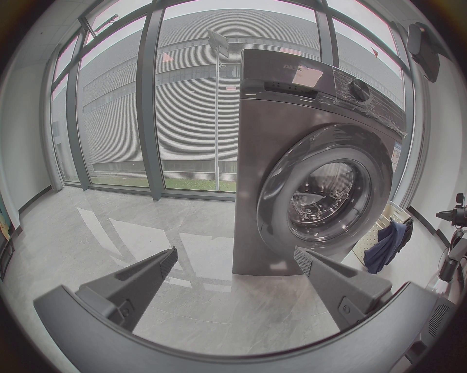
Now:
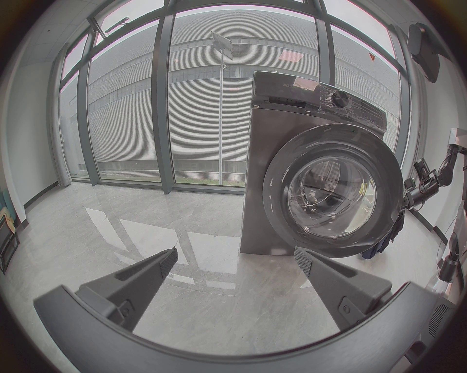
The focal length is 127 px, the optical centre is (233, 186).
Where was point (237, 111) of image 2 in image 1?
[234, 110]
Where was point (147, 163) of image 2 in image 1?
[136, 168]
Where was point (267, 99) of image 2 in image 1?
[262, 85]
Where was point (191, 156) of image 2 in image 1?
[181, 159]
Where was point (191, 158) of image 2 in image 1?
[182, 162]
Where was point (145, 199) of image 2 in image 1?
[134, 206]
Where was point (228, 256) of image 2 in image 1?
[219, 276]
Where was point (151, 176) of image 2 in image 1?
[141, 181]
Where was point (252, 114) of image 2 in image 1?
[241, 108]
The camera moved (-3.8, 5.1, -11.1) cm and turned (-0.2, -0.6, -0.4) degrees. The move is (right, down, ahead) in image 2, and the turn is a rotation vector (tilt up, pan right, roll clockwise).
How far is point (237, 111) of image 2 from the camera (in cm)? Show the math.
Match in image 1: (234, 110)
Lens distortion: too large to triangulate
Estimated depth ≈ 98.6 cm
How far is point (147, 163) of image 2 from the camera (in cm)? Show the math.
Match in image 1: (136, 168)
Lens distortion: too large to triangulate
Estimated depth ≈ 124.1 cm
